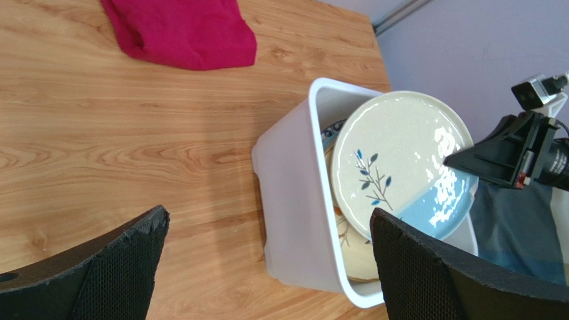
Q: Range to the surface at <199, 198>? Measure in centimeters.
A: 47.0
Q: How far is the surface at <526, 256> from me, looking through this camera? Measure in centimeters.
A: 56.9
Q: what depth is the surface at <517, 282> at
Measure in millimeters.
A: 75
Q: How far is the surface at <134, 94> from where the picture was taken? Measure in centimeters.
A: 45.1
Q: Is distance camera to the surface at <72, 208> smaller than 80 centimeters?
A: yes
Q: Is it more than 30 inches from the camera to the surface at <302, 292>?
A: no
